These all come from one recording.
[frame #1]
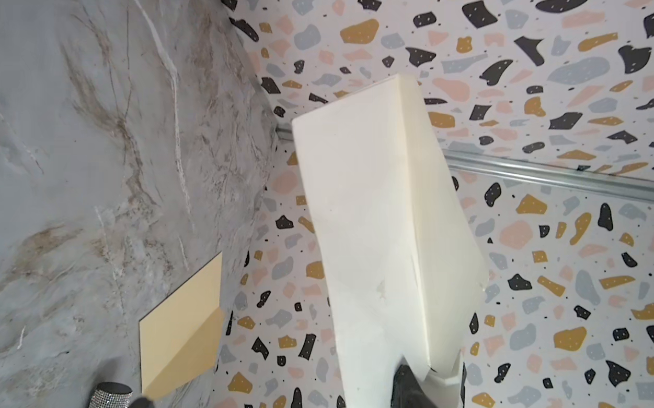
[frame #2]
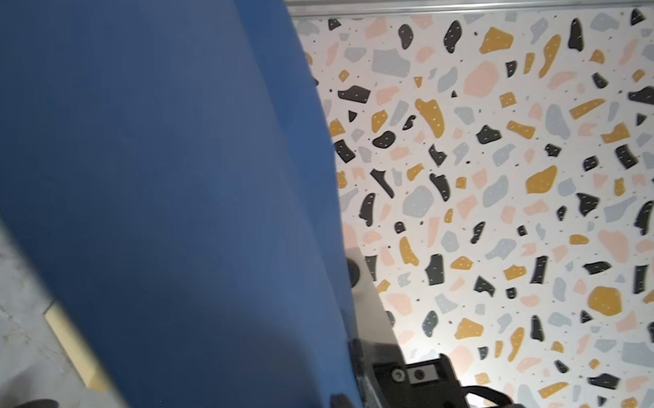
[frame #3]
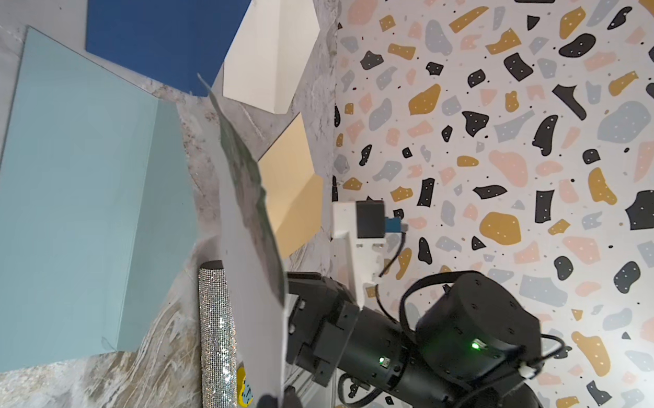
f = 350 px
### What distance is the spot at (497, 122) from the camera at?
64.5 cm.

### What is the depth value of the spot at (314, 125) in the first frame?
14.8 cm.

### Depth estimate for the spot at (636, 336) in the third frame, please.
61.8 cm.

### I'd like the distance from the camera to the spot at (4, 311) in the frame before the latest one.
24.2 cm.

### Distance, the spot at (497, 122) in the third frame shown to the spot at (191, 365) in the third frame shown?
59.4 cm.

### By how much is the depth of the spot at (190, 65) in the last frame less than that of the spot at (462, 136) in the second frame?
35.0 cm.

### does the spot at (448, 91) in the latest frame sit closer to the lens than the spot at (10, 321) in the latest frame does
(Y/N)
N.

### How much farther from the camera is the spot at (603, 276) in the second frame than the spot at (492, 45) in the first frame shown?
23.2 cm.

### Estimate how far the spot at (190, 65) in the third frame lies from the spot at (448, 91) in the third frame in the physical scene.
47.9 cm.

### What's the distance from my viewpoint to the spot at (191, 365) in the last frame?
38.1 cm.

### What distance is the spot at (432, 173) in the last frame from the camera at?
69.2 cm.

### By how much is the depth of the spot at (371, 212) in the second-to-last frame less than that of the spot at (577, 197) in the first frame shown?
10.7 cm.

